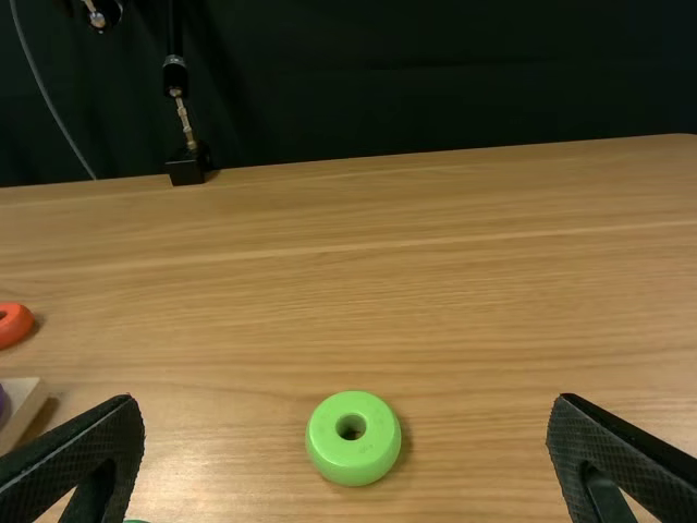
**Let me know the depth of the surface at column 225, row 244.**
45 centimeters.

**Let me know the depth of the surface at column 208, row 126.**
70 centimeters.

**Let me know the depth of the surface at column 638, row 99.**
63 centimeters.

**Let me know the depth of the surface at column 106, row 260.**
44 centimeters.

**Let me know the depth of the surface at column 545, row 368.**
28 centimeters.

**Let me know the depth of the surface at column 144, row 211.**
53 centimeters.

